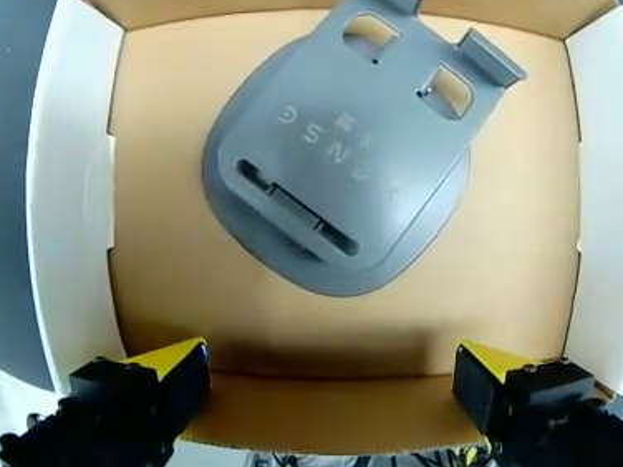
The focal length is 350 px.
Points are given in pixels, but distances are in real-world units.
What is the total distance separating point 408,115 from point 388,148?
0.035ft

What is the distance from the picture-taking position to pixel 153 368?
81 mm

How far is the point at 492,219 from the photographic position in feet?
0.35

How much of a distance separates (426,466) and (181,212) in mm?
920

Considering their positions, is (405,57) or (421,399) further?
(421,399)

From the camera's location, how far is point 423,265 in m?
0.11

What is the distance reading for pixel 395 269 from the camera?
0.11m

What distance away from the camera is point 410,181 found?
87mm

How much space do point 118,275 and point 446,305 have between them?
12.1 centimetres

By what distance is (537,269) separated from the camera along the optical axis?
109mm

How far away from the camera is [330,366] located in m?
0.12

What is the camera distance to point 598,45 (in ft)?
0.25

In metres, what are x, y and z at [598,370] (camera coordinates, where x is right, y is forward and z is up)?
(0.102, 0.087, -0.051)

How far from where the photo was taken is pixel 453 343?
114mm

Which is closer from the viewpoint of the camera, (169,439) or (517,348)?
(169,439)

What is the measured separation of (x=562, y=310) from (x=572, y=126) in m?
0.07

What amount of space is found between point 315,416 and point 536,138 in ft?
0.40

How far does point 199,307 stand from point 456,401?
9.4 centimetres

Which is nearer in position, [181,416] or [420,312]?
[181,416]

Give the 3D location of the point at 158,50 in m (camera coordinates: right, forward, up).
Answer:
(-0.059, 0.110, 0.068)

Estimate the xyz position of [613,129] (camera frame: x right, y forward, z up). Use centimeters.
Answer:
(10.1, 8.1, 3.4)
